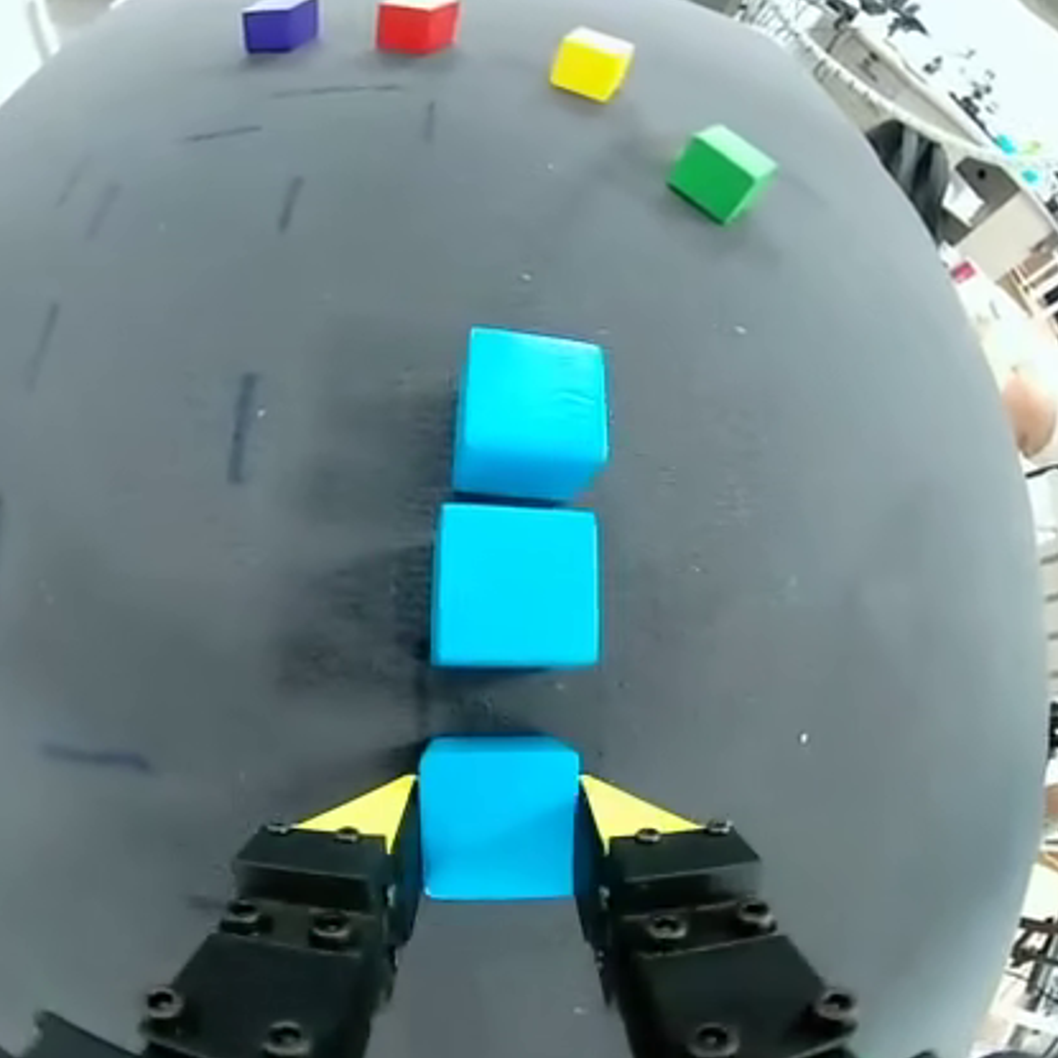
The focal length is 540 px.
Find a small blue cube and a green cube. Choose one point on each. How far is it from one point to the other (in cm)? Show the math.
Small blue cube: pixel (531, 429), depth ≈ 10.6 cm
Green cube: pixel (722, 172), depth ≈ 14.9 cm
Difference across the image ≈ 15.0 cm
Depth difference = 14.9 − 10.6 = 4.3 cm
Distance = √(difference across the image² + depth difference²) = √(15.0² + 4.3²) = 15.6 cm
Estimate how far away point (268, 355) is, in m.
0.130
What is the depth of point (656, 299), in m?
0.155
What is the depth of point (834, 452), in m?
0.158
